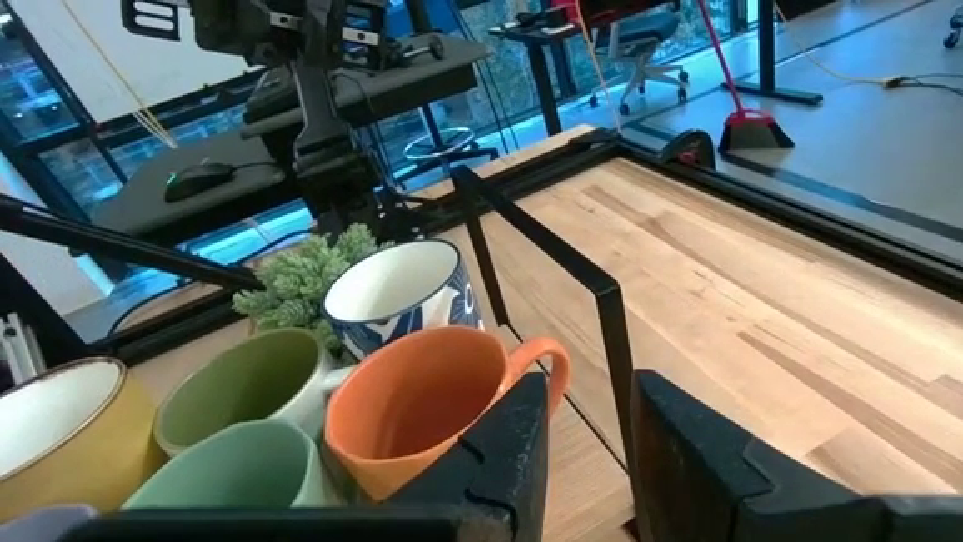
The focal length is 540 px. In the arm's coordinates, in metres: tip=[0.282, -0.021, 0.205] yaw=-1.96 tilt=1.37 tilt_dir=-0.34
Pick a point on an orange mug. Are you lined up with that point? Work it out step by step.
Orange mug: pixel (427, 384)
Going straight down, the gripper lands: below the picture
Error right in the picture ~ -0.099 m
Error up in the picture ~ 0.137 m
Picture right, in the arm's axes = (cos(yaw), sin(yaw)) = (cos(-1.96), sin(-1.96)) = (-0.379, -0.925)
Picture up, in the arm's axes = (-sin(yaw), cos(yaw)) = (0.925, -0.379)
Move = error right * picture right + error up * picture up = -0.099 * (-0.379, -0.925) + 0.137 * (0.925, -0.379) = (0.164, 0.040) m
Goal = tip + move = (0.282, -0.021) + (0.164, 0.040) = (0.446, 0.019) m
Length of the move = sqrt(0.164**2 + 0.040**2) = 0.169 m
Lined up (within 0.02 m)? 0.169 >= 0.02, so no
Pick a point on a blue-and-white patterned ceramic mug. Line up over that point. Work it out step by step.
Blue-and-white patterned ceramic mug: pixel (380, 297)
Going straight down, the gripper lands: below the picture
Error right in the picture ~ -0.131 m
Error up in the picture ~ 0.198 m
Picture right, in the arm's axes = (cos(yaw), sin(yaw)) = (cos(-1.96), sin(-1.96)) = (-0.379, -0.925)
Picture up, in the arm's axes = (-sin(yaw), cos(yaw)) = (0.925, -0.379)
Move = error right * picture right + error up * picture up = -0.131 * (-0.379, -0.925) + 0.198 * (0.925, -0.379) = (0.233, 0.046) m
Goal = tip + move = (0.282, -0.021) + (0.233, 0.046) = (0.515, 0.025) m
Length of the move = sqrt(0.233**2 + 0.046**2) = 0.237 m
Already lined up (within 0.02 m)? 0.237 >= 0.02, so no
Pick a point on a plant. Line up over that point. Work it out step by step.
Plant: pixel (299, 274)
Going straight down, the gripper lands: below the picture
Error right in the picture ~ -0.217 m
Error up in the picture ~ 0.269 m
Picture right, in the arm's axes = (cos(yaw), sin(yaw)) = (cos(-1.96), sin(-1.96)) = (-0.379, -0.925)
Picture up, in the arm's axes = (-sin(yaw), cos(yaw)) = (0.925, -0.379)
Move = error right * picture right + error up * picture up = -0.217 * (-0.379, -0.925) + 0.269 * (0.925, -0.379) = (0.331, 0.099) m
Goal = tip + move = (0.282, -0.021) + (0.331, 0.099) = (0.613, 0.078) m
Length of the move = sqrt(0.331**2 + 0.099**2) = 0.345 m
Already lined up (within 0.02 m)? 0.345 >= 0.02, so no
